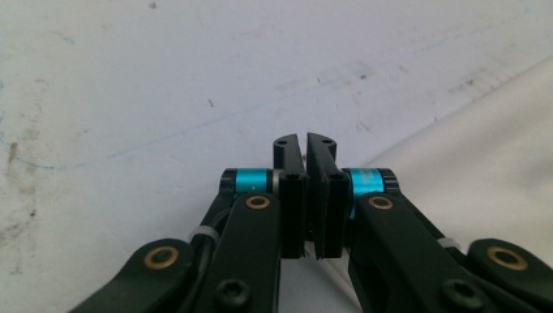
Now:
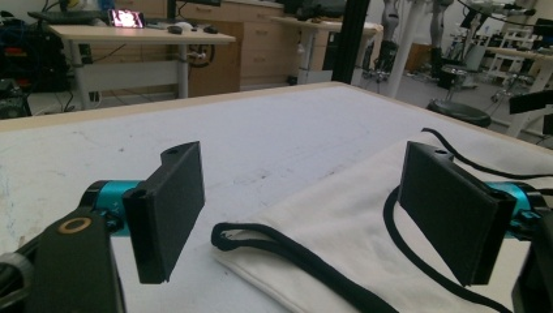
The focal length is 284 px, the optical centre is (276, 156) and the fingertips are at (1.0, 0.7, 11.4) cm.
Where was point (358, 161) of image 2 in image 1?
[511, 65]
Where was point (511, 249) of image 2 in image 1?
out of view
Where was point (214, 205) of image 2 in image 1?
[288, 120]
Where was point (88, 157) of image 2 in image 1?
[105, 13]
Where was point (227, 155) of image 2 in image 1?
[308, 32]
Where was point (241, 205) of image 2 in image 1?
[330, 124]
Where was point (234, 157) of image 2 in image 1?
[317, 36]
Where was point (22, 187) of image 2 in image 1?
[16, 56]
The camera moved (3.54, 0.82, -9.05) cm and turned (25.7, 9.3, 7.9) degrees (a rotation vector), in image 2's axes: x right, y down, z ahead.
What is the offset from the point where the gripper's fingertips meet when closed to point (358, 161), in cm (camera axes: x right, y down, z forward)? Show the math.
Same point in image 1: (511, 65)
Lens distortion: small
With the camera's turn undone = (511, 65) rotated by (-25.7, -9.3, -7.9) degrees = (428, 174)
Parallax in x = 428 - 358 = 70 px
Pixels from centre = 428 - 276 = 152 px
Depth = (focal length · move right - pixels from centre · move ahead) / parallax = (284 · 3.54 - 152 · (-9.05)) / 70 = (1005.36 - (-1375.6)) / 70 = 2380.96 / 70 = 34.0 cm
Right of the camera = (x - centre x) · depth / focal length = (358 - 276) · 34.0 / 284 = 9.8 cm
Down from the camera = (y - centre y) · depth / focal length = (161 - 156) · 34.0 / 284 = 0.6 cm
From the fingertips = (right, down, depth) - fingertips = (9.8, 0.6, 34.0) - (1.0, 0.7, 11.4) = (8.8, -0.1, 22.6) cm
If I closed now, would that point be between the fingertips? no
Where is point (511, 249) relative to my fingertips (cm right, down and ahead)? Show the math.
Same point in image 1: out of view, so can't triangulate
Depth by eye ≈ 22.8 cm
Right of the camera ≈ 19.1 cm
Down from the camera ≈ 7.6 cm
From the fingertips = (right, down, depth) - fingertips = (19.1, 7.6, 22.8) - (1.0, 0.7, 11.4) = (18.1, 6.9, 11.4) cm
If I closed now, would that point be between the fingertips? no
